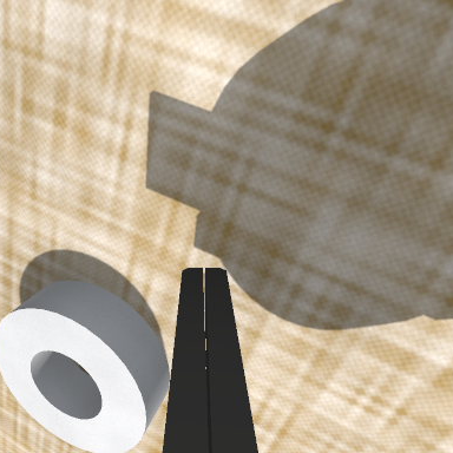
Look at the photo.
### Am I, at my fingertips, closer than 3.4 cm to the roll of tape at [100, 349]? True or false?
false

### quick check: pixel [69, 300] left or right of the tool tip
left

### Where along the depth axis is pixel [69, 300], counting from the camera?
approx. 13.2 cm

### What's the lateral misalignment of pixel [297, 168] relative to the jaws?
2.4 cm to the right

### I need to center on pixel [269, 120]. Shift left or right?
right

### Would a 4 cm advance of the TCP along its approach vector fall short of pixel [269, 120]? True or false?
false

